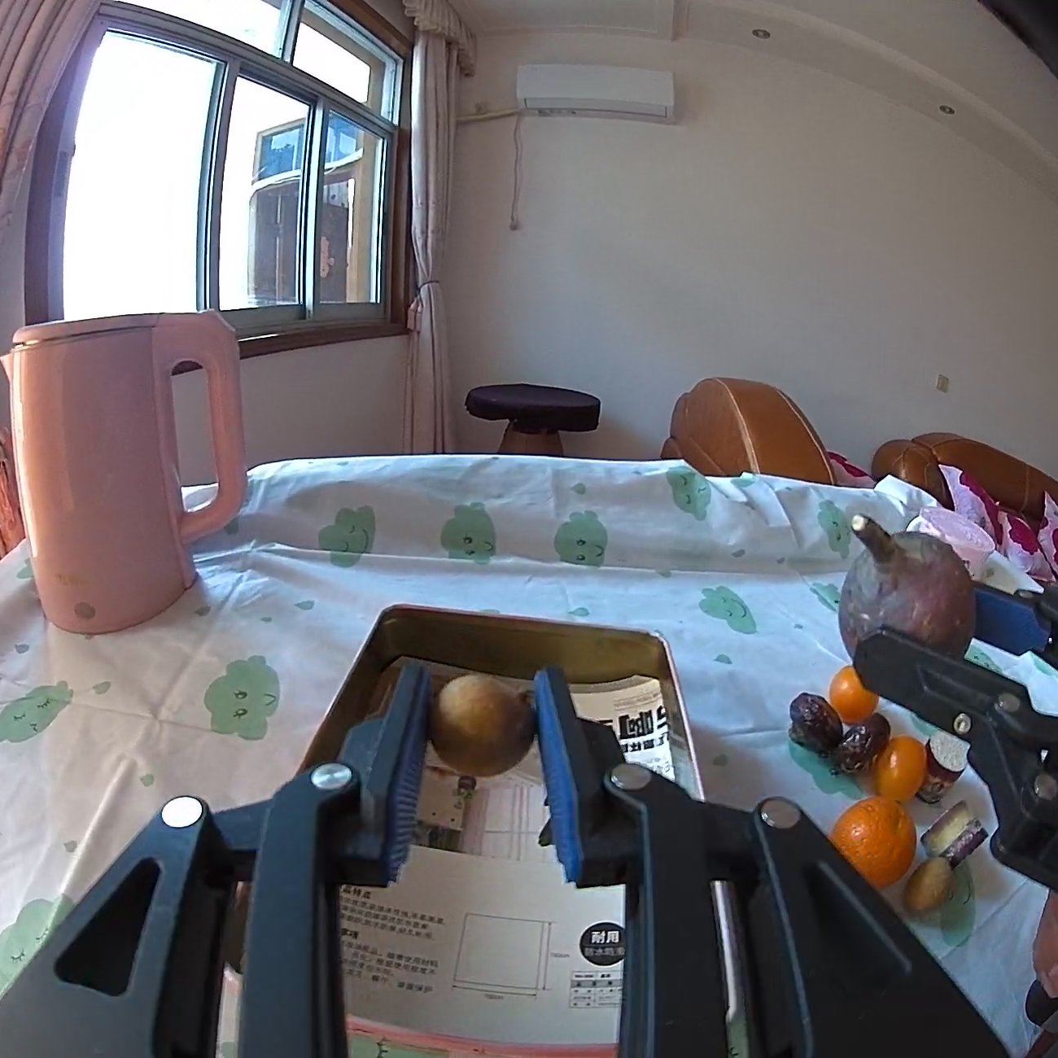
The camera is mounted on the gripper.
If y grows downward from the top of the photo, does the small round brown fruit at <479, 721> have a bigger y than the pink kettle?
yes
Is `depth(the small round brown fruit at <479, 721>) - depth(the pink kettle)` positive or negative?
negative
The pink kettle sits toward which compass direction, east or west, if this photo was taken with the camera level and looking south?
east
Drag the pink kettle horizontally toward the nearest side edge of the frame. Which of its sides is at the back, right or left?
right
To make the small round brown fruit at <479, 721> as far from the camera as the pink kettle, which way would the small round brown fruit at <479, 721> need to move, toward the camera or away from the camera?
away from the camera
